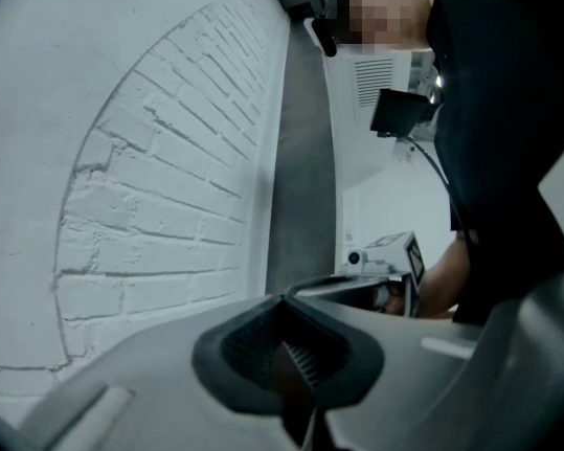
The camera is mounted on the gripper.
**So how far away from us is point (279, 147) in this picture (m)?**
0.534 m.

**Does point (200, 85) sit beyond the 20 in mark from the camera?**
No.

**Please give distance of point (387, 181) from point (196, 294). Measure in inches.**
152.1 in.

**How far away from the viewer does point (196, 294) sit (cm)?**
28.1 cm.

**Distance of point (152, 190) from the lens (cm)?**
19.8 cm.

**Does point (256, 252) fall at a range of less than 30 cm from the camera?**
No.

